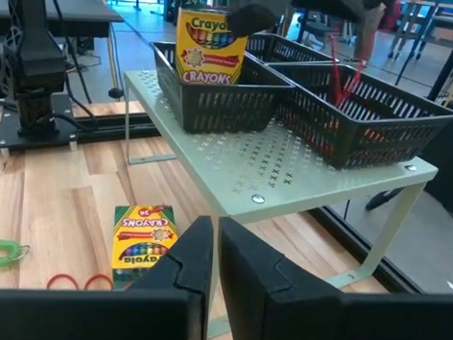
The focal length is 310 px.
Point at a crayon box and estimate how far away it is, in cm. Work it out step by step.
Position in the image: (208, 49)
Opposite edges: (176, 45), (245, 48)
Size in pixels = √((245 − 176)² + (48 − 45)²) = 69 px
Actual size ≈ 7.4 cm
Distance = focal length × actual size ÷ size in pixels = 310 × 7.4 ÷ 69 = 33.2 cm
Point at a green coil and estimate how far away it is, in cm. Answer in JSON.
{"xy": [16, 251], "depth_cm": 34.6}
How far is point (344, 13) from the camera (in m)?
0.26
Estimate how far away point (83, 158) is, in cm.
52.4
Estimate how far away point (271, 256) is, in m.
0.07
